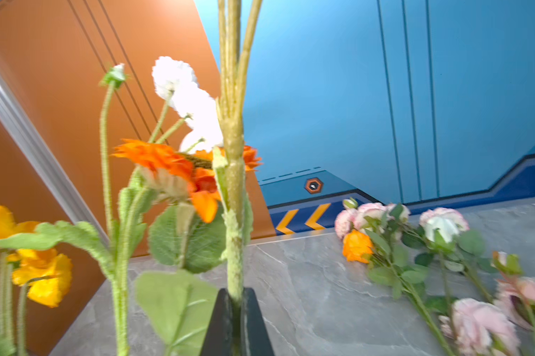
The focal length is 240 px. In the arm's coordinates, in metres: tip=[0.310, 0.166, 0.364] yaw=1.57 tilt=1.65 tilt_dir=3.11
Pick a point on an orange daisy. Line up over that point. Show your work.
Orange daisy: at (169, 165)
Where the gripper would land: (233, 300)
Error right in the image ~ -0.018 m
Error up in the image ~ 0.048 m
Image right, in the arm's axes = (cos(yaw), sin(yaw)) = (cos(1.57), sin(1.57)) = (0.001, 1.000)
Image up, in the arm's axes = (-sin(yaw), cos(yaw)) = (-1.000, 0.001)
Move = error right * image right + error up * image up = -0.018 * (0.001, 1.000) + 0.048 * (-1.000, 0.001) = (-0.048, -0.018) m
Goal = tip + move = (0.310, 0.166) + (-0.048, -0.018) = (0.262, 0.148) m
Length of the move = sqrt((-0.048)**2 + (-0.018)**2) = 0.051 m
Already lined up (within 0.02 m)? 0.051 >= 0.02, so no
